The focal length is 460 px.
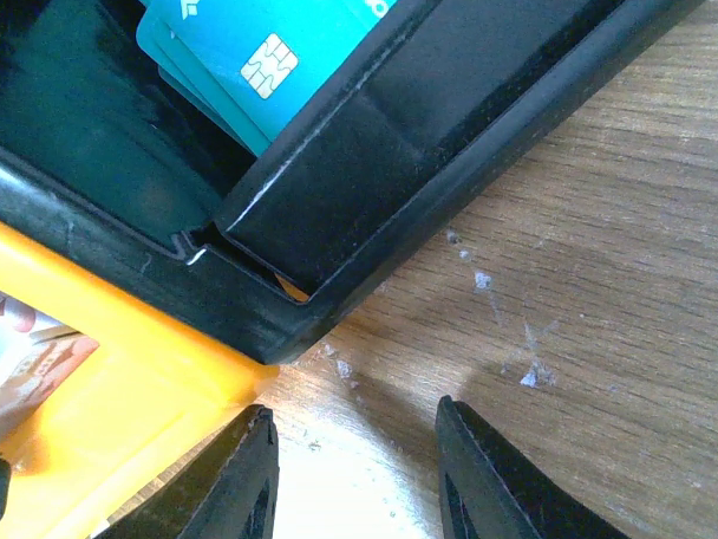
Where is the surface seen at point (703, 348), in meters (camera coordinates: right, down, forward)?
(0.059, 0.013, 0.079)

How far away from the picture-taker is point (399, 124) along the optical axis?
0.208ft

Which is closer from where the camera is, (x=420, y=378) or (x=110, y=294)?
(x=110, y=294)

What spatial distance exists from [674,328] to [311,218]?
6.6 cm

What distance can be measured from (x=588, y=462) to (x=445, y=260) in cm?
4.7

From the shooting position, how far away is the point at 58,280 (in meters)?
0.067

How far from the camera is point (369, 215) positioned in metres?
0.069

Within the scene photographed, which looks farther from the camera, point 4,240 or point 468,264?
point 468,264

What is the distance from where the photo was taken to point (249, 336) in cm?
7.5

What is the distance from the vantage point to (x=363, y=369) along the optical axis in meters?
0.108

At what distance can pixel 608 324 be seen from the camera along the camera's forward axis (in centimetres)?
8.6

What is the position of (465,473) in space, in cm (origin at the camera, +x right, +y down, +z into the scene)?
(1.8, 3.5, 7.8)

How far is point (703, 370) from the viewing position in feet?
0.258

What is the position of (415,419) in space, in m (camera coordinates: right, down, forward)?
(0.012, 0.033, 0.102)

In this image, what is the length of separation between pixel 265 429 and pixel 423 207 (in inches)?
2.12

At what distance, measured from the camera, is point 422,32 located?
59 millimetres

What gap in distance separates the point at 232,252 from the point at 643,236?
7.2cm

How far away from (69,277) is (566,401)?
88 millimetres

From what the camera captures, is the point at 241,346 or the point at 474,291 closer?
the point at 241,346

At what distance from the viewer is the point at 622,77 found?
0.086 metres
